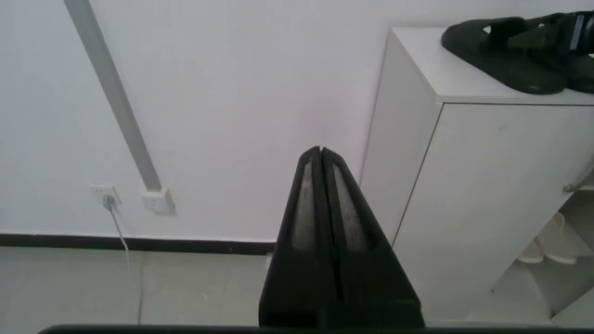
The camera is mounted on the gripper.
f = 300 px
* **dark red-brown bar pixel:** No dark red-brown bar visible
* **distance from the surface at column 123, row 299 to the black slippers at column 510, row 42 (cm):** 119
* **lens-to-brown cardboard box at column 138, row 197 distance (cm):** Not in this picture
